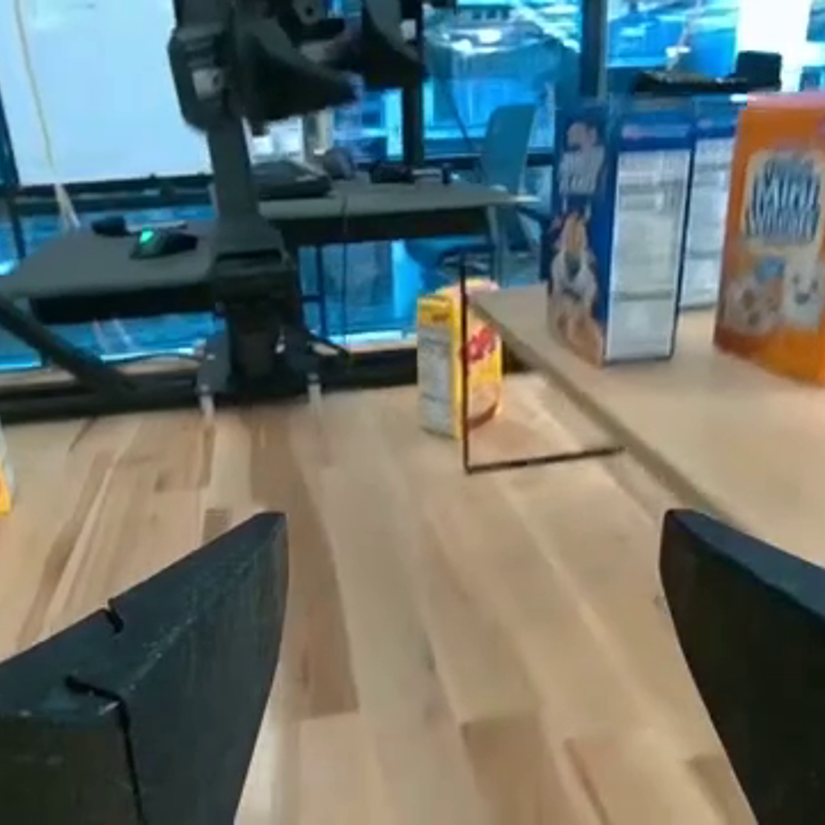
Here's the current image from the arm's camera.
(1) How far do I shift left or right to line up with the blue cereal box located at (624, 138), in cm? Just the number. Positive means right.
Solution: 8.4
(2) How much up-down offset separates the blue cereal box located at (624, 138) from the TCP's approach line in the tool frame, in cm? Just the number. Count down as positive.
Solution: -5.6
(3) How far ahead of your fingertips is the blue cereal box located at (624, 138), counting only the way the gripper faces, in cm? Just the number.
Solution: 25.9
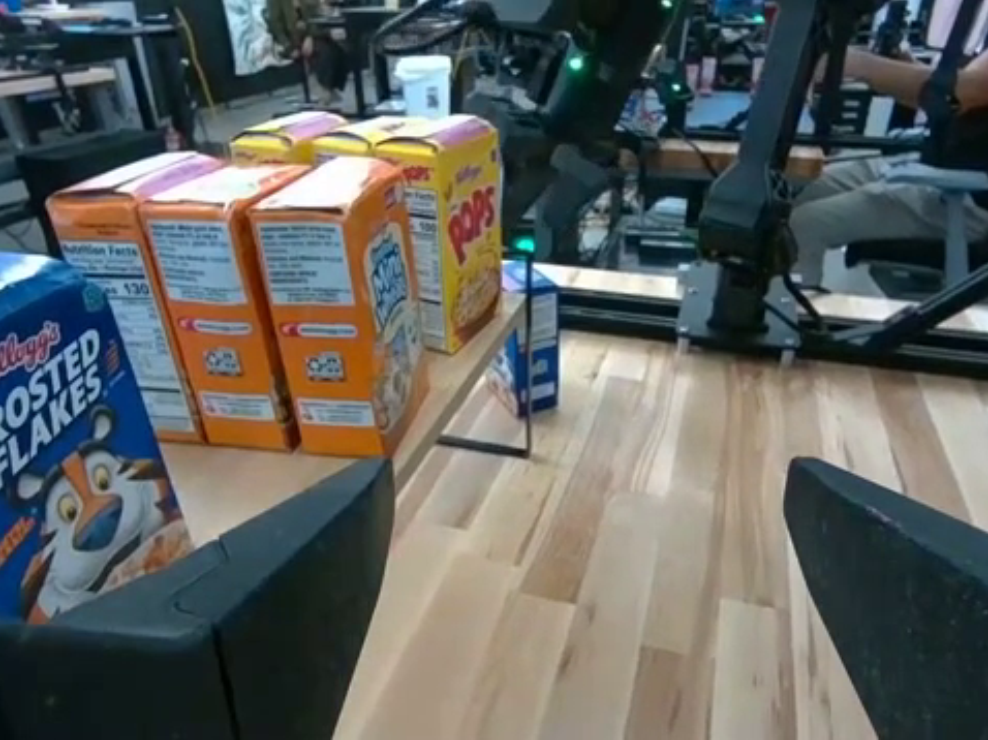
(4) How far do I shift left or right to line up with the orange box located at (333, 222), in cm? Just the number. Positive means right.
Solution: -8.9
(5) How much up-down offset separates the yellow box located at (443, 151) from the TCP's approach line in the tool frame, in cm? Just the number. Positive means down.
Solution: -4.5
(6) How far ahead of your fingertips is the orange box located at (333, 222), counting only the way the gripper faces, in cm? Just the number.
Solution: 16.6
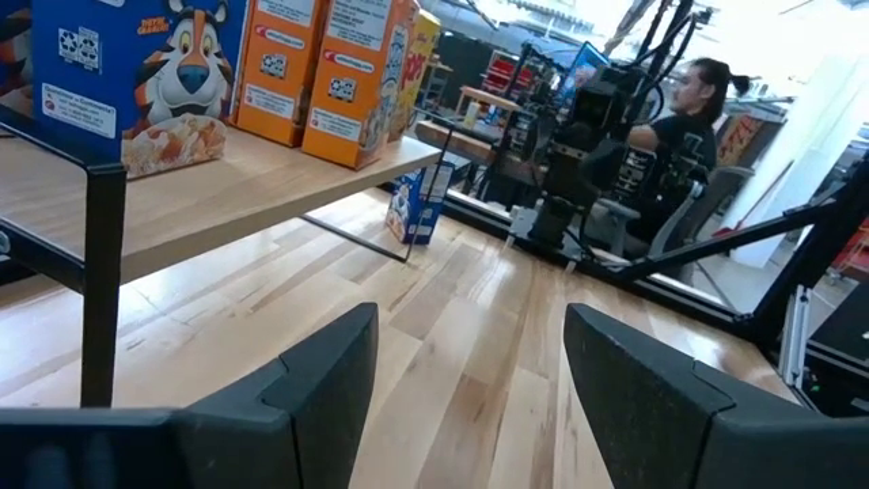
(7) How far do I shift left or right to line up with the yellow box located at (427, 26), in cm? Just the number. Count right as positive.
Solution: -2.1
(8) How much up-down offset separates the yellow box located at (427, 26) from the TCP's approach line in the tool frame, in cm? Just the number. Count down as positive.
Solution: -11.0
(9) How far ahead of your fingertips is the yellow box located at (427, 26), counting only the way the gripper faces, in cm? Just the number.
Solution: 35.4
